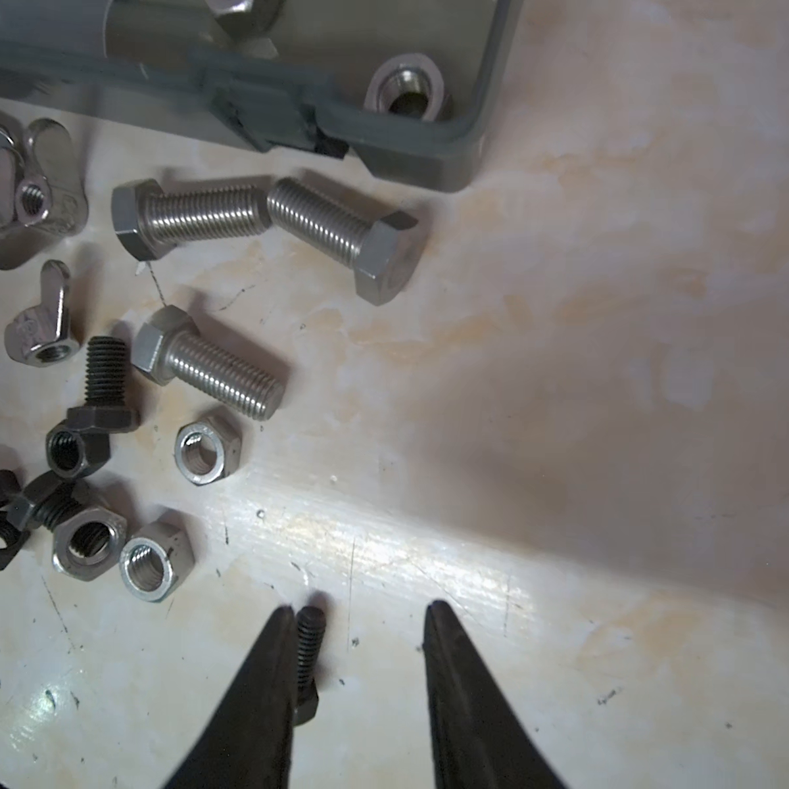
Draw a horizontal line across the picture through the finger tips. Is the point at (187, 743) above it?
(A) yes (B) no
B
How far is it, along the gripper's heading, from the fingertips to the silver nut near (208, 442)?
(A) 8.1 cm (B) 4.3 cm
A
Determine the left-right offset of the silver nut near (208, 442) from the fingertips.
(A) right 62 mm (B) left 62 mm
B
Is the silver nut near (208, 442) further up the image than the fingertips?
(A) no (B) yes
B
